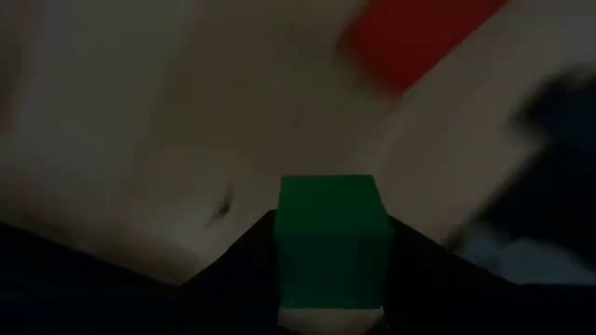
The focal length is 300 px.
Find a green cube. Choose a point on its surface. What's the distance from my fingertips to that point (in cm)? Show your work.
Where the fingertips would meet: pixel (328, 223), depth: about 11.0 cm
Green cube: pixel (333, 234), depth: about 7.5 cm
Forward = object depth - fingertip depth = 7.5 - 11.0 = -3.5 cm
Right of the fingertips: about -0.2 cm
Down from the fingertips: about -0.3 cm
Total distance = sqrt(forward^2 + right^2 + down^2) = sqrt((-3.5)^2 + (-0.2)^2 + (-0.3)^2) = 3.5 cm
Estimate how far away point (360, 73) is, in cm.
10.8
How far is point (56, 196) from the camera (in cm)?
12.3
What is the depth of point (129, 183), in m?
0.12
